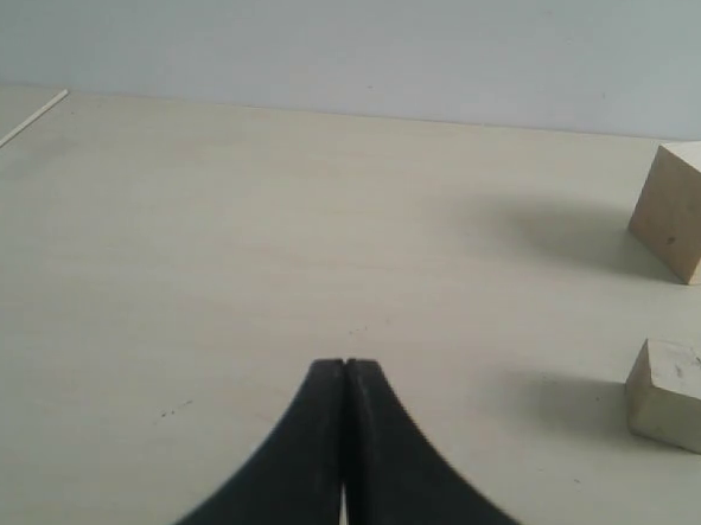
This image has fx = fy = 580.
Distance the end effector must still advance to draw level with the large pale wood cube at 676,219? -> 32.0 cm
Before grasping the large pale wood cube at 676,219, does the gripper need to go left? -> no
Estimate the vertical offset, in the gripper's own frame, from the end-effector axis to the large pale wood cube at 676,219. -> down: 6.4 cm
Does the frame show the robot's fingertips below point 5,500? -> no
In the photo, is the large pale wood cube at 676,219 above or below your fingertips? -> above
